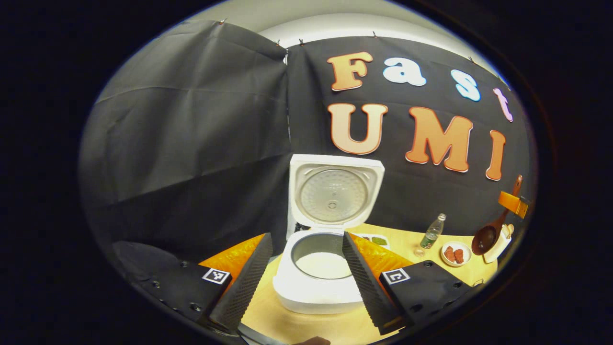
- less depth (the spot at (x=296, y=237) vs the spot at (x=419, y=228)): The spot at (x=296, y=237).
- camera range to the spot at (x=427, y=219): 23.8 inches.
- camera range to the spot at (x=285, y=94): 37.1 inches.
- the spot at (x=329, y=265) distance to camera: 16.2 inches.
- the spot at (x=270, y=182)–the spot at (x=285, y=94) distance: 28.0 inches.
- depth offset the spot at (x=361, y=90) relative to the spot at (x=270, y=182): -9.7 inches.
